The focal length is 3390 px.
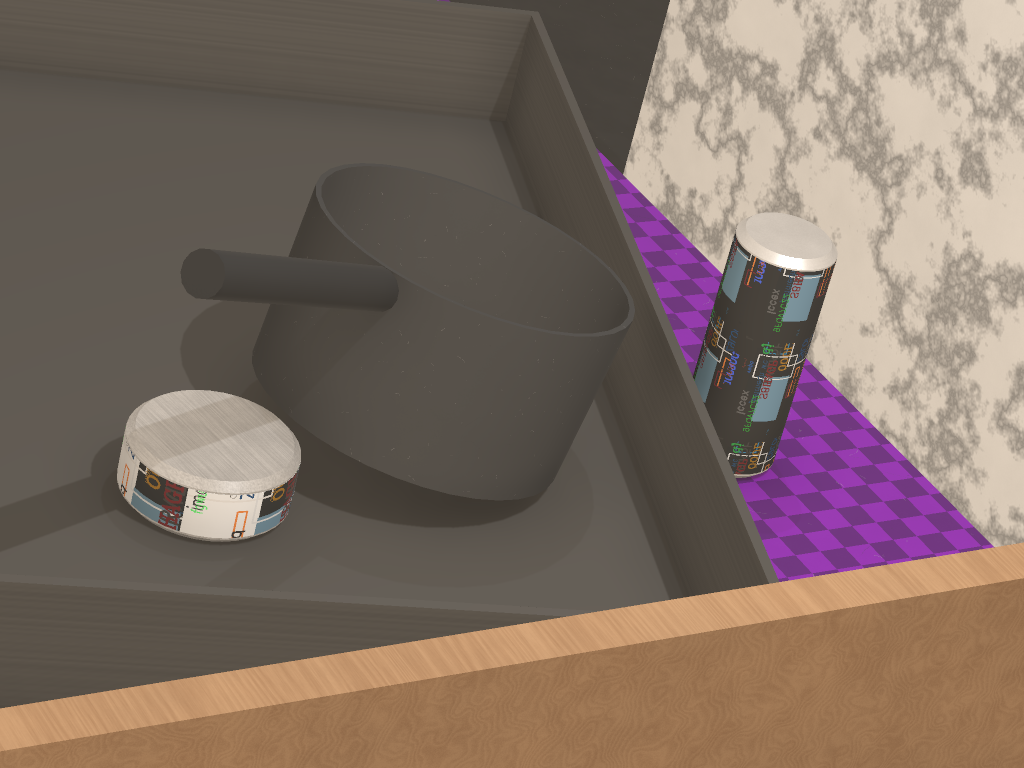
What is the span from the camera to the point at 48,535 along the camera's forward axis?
158.2cm

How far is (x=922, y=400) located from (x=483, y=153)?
1.077ft

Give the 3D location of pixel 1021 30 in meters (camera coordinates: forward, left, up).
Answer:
(1.995, -0.300, 0.208)

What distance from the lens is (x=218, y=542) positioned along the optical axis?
160.7cm

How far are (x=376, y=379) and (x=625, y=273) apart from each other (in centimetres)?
22.2

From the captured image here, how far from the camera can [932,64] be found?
2.069 m

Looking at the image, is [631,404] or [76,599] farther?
[631,404]

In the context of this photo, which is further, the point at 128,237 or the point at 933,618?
the point at 128,237

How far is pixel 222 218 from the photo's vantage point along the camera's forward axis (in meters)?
1.867

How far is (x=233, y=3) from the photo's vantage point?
196.2 cm

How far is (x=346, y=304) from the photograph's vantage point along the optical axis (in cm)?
156.0

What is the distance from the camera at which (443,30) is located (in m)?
1.998

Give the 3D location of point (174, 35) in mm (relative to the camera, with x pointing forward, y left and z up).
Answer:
(1966, 196, 202)

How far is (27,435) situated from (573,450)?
0.933 feet

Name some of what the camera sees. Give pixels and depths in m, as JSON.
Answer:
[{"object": "pot", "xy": [420, 347], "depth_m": 1.604}]

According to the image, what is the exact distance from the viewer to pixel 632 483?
68.14 inches

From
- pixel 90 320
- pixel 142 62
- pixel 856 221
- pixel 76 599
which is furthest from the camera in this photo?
pixel 856 221

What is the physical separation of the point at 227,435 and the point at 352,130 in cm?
40.7
